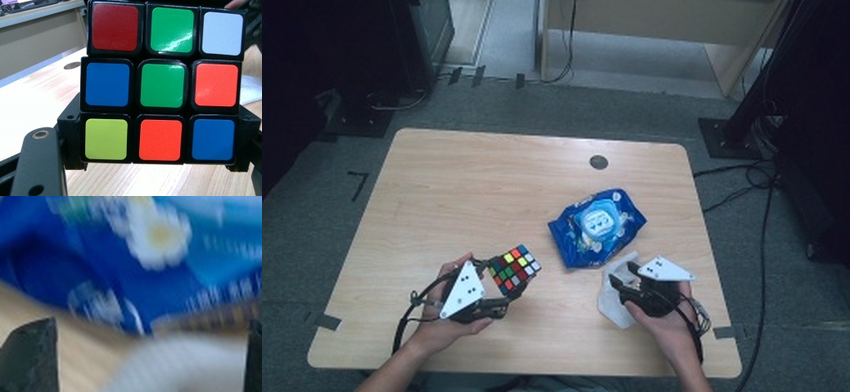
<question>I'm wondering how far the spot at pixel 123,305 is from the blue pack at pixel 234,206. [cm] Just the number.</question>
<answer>5.9</answer>
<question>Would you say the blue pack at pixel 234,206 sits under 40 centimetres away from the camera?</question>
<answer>yes</answer>
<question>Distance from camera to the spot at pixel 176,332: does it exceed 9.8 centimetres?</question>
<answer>yes</answer>
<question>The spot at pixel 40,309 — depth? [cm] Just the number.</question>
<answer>18.2</answer>
